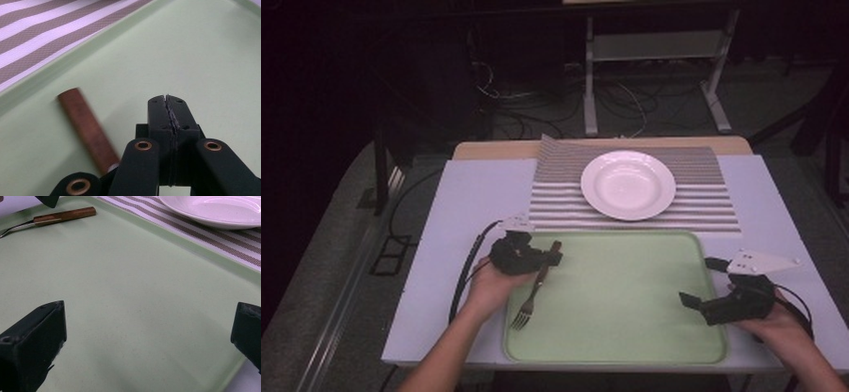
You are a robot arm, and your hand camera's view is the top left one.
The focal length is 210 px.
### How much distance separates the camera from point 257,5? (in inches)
11.2 in

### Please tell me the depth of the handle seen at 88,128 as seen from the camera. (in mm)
134 mm

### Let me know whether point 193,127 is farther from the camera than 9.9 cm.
nope

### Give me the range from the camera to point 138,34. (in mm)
202 mm

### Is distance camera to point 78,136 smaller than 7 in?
yep

